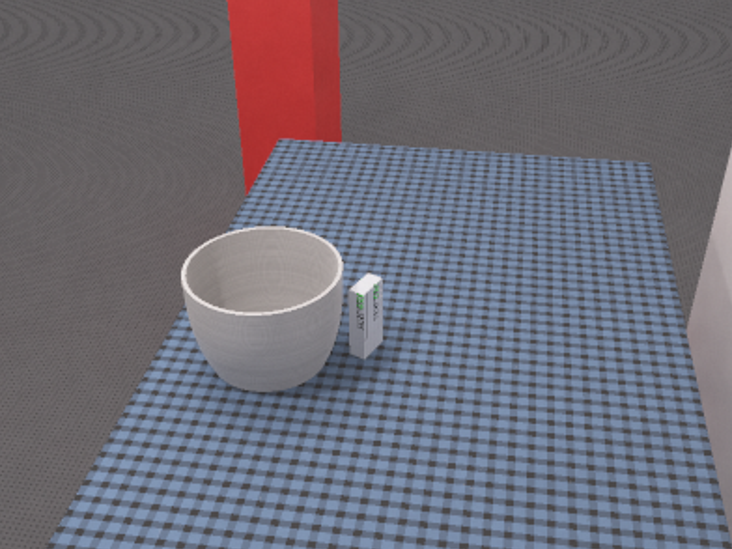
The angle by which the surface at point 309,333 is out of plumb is 4°.
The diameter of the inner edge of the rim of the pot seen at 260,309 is 17.1 centimetres.
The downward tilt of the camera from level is 34°.
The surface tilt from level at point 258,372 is 76°.
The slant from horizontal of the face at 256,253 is 88°.
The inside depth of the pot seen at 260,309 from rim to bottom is 12.1 centimetres.
